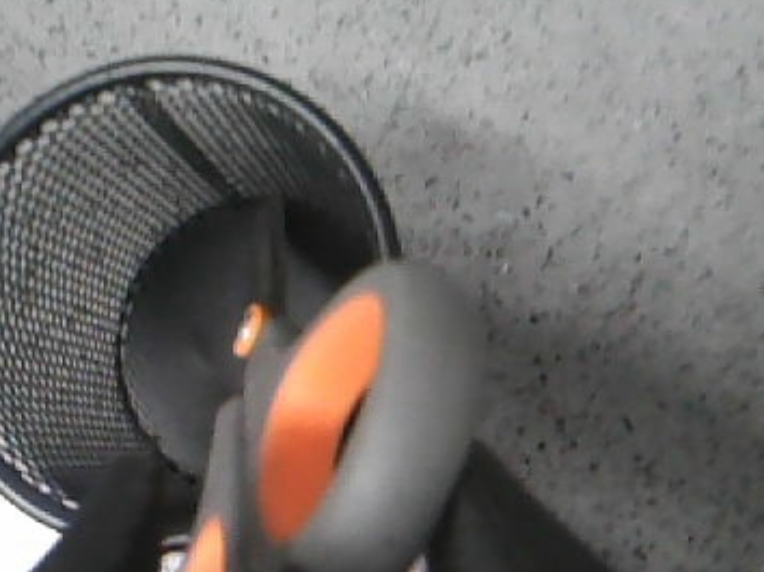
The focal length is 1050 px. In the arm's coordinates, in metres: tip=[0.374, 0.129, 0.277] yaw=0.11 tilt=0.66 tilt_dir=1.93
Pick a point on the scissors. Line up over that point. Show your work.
Scissors: pixel (346, 430)
Spot straight below the gripper: (305, 528)
Offset right in the image ≈ 0.008 m
Offset up in the image ≈ 0.009 m
Image right, in the arm's axes = (cos(yaw), sin(yaw)) = (cos(0.11), sin(0.11)) = (0.994, 0.110)
Image up, in the arm's axes = (-sin(yaw), cos(yaw)) = (-0.110, 0.994)
Move = offset right × image right + offset up × image up = 0.008 × (0.994, 0.110) + 0.009 × (-0.110, 0.994) = (0.007, 0.010) m
Goal = tip + move = (0.374, 0.129) + (0.007, 0.010) = (0.381, 0.139) m
Distance to move = √(0.007² + 0.010²) = 0.012 m
Already lined up (within 0.02 m)? 0.012 < 0.02, so yes
